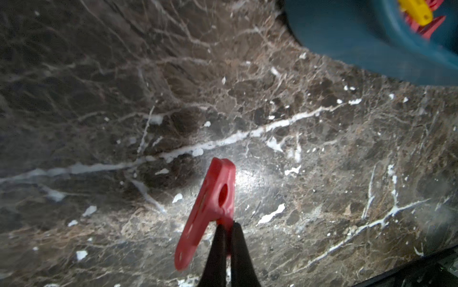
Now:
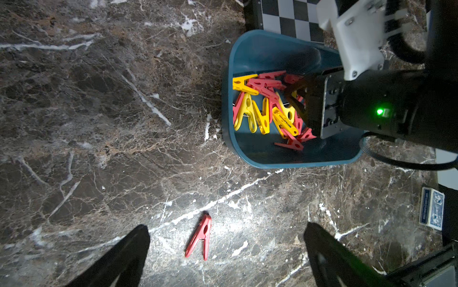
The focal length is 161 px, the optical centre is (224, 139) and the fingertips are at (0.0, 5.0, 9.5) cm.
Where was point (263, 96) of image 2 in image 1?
out of view
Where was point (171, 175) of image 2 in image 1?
[163, 58]
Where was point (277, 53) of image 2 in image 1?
out of view
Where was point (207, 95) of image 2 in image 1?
out of view
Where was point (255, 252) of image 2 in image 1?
[291, 221]
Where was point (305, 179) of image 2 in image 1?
[383, 125]
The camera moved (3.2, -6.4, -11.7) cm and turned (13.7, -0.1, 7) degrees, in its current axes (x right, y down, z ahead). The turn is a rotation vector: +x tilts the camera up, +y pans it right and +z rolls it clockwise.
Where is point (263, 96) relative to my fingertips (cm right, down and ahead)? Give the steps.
In image 1: out of view, so can't triangulate
Depth ~ 27.8 cm
Right of the camera ~ 6.7 cm
Down from the camera ~ -7.0 cm
From the fingertips = (right, down, depth) - fingertips = (6.7, -7.0, 27.8) - (0.0, 5.0, 9.5) = (6.7, -12.0, 18.3) cm
Between the fingers? no
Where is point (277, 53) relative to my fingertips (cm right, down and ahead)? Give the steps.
In image 1: out of view, so can't triangulate
Depth ~ 24.7 cm
Right of the camera ~ 8.1 cm
Down from the camera ~ -12.3 cm
From the fingertips = (right, down, depth) - fingertips = (8.1, -12.3, 24.7) - (0.0, 5.0, 9.5) = (8.1, -17.3, 15.2) cm
Between the fingers? no
